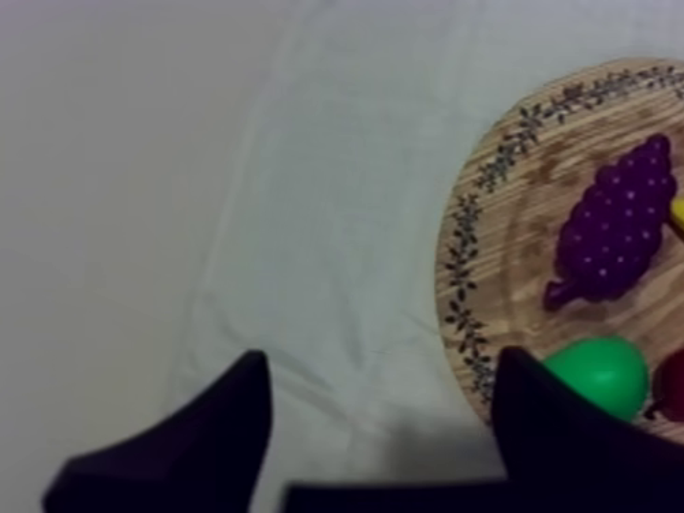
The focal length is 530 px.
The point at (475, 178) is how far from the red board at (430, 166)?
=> Red board not visible.
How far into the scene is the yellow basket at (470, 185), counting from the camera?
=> No yellow basket visible.
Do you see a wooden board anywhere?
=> Yes.
